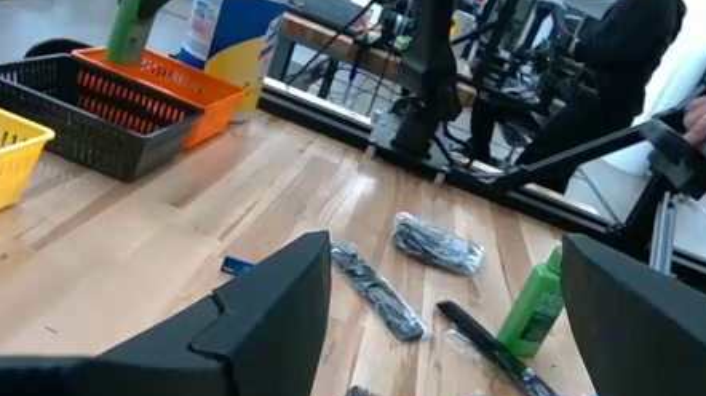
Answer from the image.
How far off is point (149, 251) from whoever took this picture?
approx. 39.8 centimetres

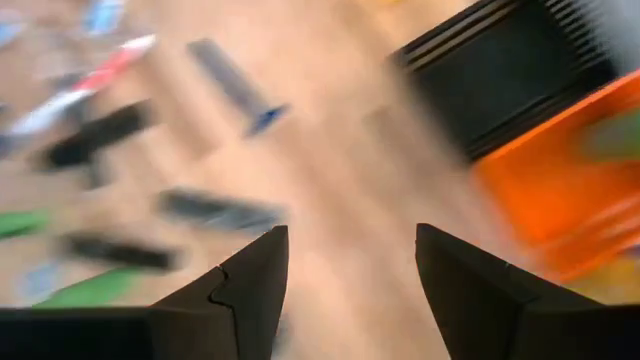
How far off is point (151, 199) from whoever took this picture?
approx. 33.4 centimetres

